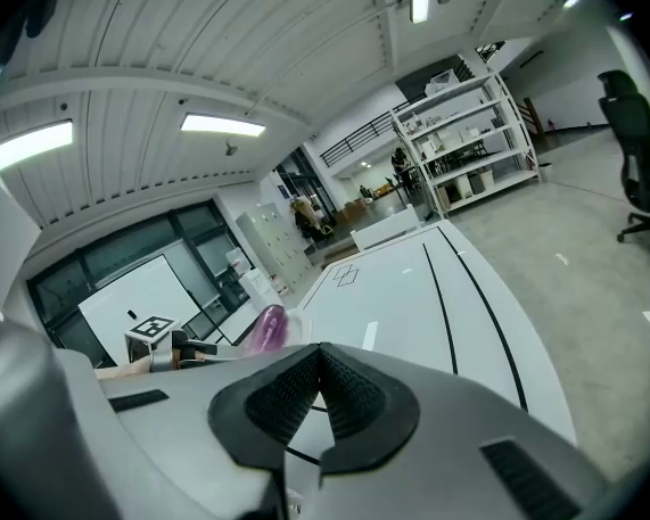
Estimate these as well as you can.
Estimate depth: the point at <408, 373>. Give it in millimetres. About 62 millimetres.
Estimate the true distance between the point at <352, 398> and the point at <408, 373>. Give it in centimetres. About 2.9 centimetres.
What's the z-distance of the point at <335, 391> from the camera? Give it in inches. About 3.3 inches.
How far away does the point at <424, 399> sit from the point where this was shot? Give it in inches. About 1.7 inches.
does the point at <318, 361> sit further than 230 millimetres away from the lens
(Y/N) N.
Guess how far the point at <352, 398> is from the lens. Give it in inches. About 2.7 inches.
